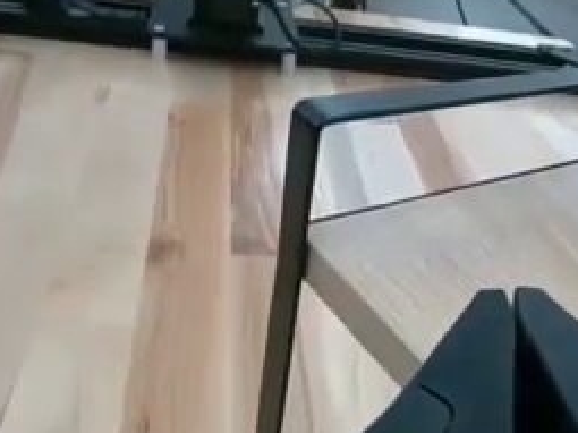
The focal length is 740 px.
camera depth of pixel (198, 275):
402 mm
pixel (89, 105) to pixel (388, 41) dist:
296 mm
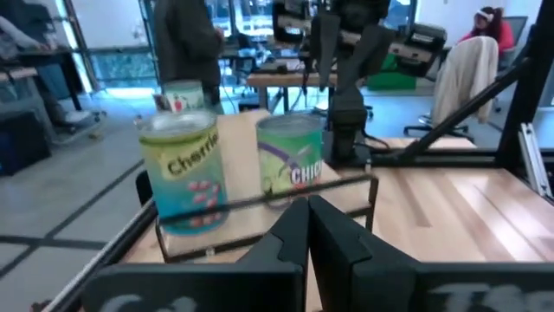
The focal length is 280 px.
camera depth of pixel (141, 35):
4092 mm
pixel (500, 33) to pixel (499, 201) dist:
3322 mm
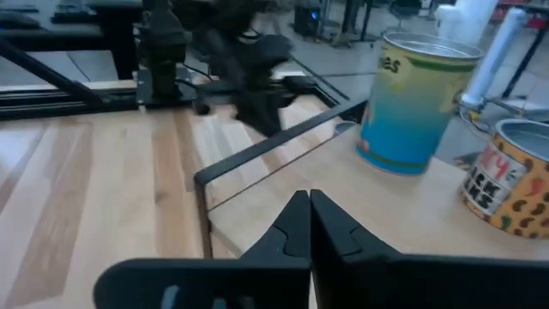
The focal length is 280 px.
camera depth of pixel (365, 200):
202 mm
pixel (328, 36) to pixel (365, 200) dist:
4400 mm
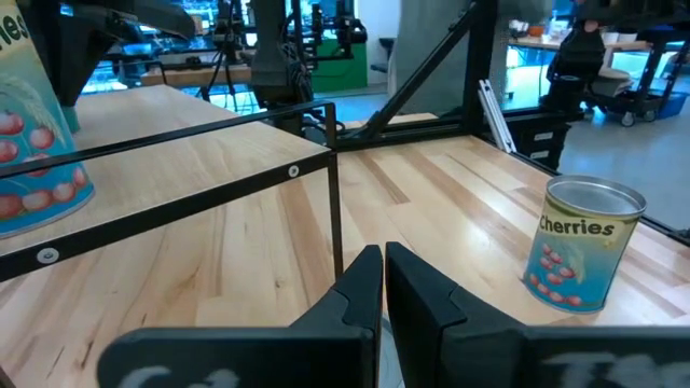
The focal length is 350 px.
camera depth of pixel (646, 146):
2702 mm
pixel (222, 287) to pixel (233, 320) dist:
48 mm
